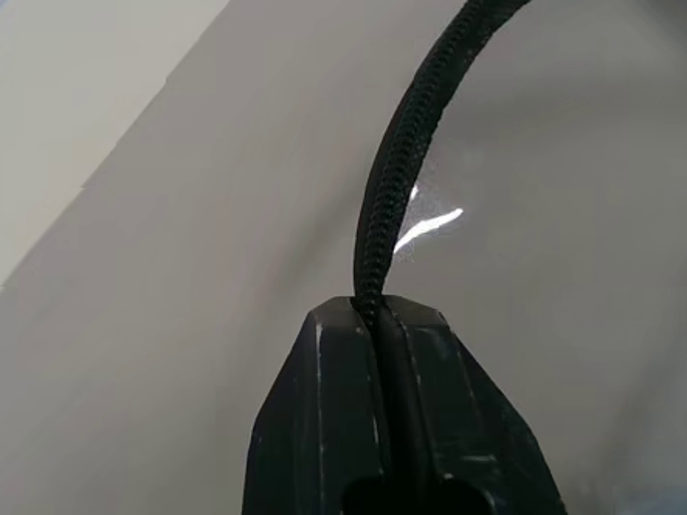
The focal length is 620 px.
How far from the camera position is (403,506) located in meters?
0.06

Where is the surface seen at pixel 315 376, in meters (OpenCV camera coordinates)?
(-0.003, 0.014, 0.071)

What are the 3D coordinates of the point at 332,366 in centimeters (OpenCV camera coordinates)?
(-0.1, 1.3, 7.2)

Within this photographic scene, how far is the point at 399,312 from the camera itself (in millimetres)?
85

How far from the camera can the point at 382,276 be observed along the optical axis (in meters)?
0.09

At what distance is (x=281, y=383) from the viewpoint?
0.248ft

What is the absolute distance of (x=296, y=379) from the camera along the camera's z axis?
0.239 ft

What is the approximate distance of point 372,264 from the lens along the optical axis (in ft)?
0.30

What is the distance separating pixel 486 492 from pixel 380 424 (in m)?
0.01

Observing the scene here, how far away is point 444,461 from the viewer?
0.06m

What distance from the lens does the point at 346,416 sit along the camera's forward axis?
0.07 m

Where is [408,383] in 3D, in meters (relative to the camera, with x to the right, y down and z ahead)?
(0.007, 0.014, 0.070)

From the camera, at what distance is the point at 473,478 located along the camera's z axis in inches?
2.40
